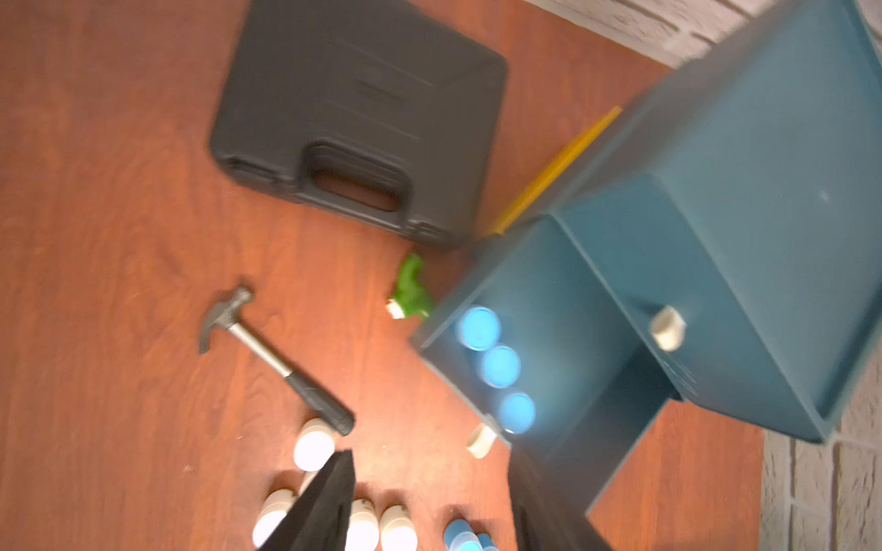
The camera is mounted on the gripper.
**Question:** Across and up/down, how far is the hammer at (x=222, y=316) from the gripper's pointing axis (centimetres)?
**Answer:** Left: 19.5cm, then down: 6.6cm.

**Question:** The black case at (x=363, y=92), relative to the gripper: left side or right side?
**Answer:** Left.

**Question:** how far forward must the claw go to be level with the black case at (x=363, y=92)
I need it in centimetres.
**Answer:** Roughly 25.2cm.

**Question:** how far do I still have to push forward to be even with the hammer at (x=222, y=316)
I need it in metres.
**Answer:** Roughly 0.178m.

